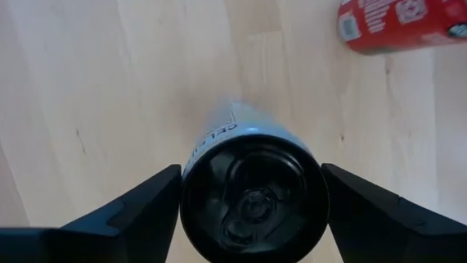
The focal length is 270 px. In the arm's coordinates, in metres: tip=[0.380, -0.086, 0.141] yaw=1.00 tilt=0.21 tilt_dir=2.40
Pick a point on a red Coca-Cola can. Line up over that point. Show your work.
Red Coca-Cola can: at (403, 14)
Spot straight below the gripper: (246, 175)
Offset right in the image ≈ 0.102 m
Offset up in the image ≈ 0.081 m
Image right, in the arm's axes = (cos(yaw), sin(yaw)) = (cos(1.00), sin(1.00)) = (0.540, 0.841)
Image up, in the arm's axes = (-sin(yaw), cos(yaw)) = (-0.841, 0.540)
Move = offset right × image right + offset up × image up = 0.102 × (0.540, 0.841) + 0.081 × (-0.841, 0.540) = (-0.013, 0.130) m
Goal = tip + move = (0.380, -0.086) + (-0.013, 0.130) = (0.367, 0.044) m
Length of the move = √((-0.013)² + 0.130²) = 0.131 m
Lined up before the move (within 0.02 m)? 0.131 ≥ 0.02, so no
